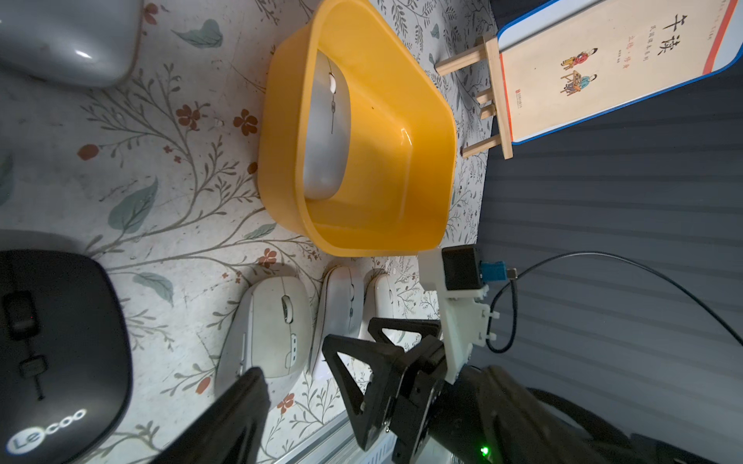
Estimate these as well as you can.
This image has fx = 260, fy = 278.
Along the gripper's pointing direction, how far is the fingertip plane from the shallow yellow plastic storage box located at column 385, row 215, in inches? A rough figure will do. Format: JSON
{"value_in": 9}
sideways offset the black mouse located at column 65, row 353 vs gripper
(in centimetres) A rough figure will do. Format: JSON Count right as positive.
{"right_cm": -13}
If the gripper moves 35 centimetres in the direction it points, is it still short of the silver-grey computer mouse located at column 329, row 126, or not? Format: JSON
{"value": false}
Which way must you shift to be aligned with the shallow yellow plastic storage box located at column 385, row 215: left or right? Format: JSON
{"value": "right"}
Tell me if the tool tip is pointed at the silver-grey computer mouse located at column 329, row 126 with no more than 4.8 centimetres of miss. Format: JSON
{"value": false}
